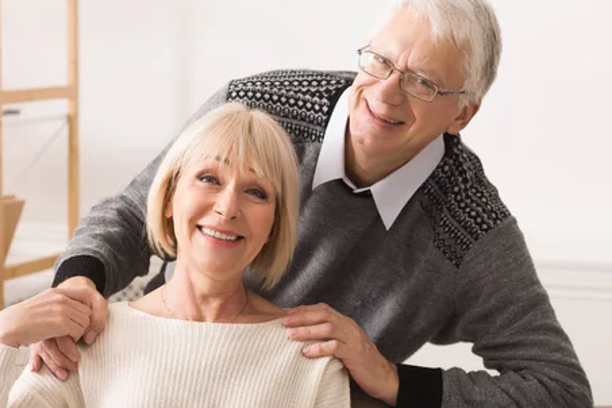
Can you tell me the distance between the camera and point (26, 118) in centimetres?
335

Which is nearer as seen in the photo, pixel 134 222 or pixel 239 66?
pixel 134 222

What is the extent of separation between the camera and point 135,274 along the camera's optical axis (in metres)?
2.14

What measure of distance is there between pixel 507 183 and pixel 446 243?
137cm

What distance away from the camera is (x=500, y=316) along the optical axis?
1.97 m

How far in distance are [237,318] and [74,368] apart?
0.28 m

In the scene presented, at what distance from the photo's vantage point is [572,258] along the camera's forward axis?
10.8 feet

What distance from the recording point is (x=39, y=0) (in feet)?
11.8

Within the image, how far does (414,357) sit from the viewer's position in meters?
3.47

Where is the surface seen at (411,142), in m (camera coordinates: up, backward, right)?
(0.11, -1.98, 0.19)

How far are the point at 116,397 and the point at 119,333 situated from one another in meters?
0.12

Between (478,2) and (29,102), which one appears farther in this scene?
(29,102)

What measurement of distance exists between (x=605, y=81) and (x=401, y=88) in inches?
59.0

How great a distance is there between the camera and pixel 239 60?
3.47 metres

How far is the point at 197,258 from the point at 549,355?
2.08 feet

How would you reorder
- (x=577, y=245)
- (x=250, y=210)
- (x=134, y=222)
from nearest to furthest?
(x=250, y=210) → (x=134, y=222) → (x=577, y=245)

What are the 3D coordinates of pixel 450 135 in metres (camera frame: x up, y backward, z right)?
(0.13, -2.09, 0.27)

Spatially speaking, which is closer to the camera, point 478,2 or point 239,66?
point 478,2

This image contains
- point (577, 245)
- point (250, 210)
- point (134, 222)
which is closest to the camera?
point (250, 210)

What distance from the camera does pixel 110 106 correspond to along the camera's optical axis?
361cm

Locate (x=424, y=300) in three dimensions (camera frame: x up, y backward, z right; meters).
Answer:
(-0.18, -2.06, 0.22)

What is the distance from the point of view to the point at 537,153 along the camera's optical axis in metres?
3.29

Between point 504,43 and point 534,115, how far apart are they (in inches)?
8.9
